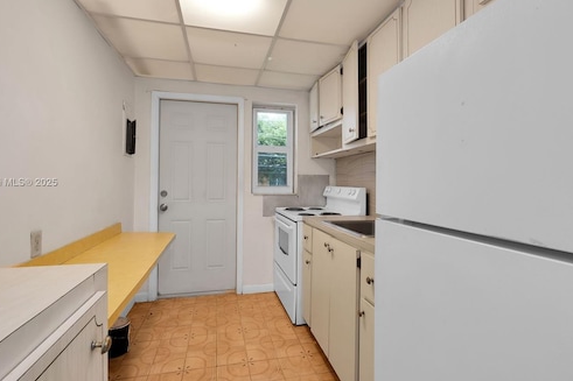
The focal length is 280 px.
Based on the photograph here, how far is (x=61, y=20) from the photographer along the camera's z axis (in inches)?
54.8

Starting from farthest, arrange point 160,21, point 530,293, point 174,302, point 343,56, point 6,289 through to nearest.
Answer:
point 174,302
point 343,56
point 160,21
point 6,289
point 530,293

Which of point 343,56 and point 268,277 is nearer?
point 343,56

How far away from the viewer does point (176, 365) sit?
182cm

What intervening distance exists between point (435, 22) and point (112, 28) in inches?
77.3

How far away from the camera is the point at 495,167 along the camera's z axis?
51 cm

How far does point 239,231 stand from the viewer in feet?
9.68

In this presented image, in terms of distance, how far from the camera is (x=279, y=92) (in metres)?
3.00

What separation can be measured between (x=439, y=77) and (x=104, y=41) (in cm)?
227

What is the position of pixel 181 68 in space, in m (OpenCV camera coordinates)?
(-0.95, -1.11, 2.46)

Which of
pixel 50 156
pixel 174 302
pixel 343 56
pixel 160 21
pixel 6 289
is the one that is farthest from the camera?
pixel 174 302

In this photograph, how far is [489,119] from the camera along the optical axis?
523 millimetres

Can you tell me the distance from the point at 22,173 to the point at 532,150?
1.68 meters

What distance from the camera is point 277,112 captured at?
10.1 ft

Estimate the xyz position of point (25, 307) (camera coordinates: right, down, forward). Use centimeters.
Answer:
(-46, 21, 49)

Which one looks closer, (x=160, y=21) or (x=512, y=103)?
(x=512, y=103)

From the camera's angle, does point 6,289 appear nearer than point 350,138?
Yes

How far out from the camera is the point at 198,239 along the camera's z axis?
2.94 m

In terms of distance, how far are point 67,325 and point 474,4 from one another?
168 centimetres

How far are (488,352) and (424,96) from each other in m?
0.55

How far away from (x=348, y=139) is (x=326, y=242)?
0.79 metres

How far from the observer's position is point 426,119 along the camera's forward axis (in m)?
0.67

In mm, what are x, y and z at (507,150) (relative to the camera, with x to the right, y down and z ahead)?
(386, -71, 493)
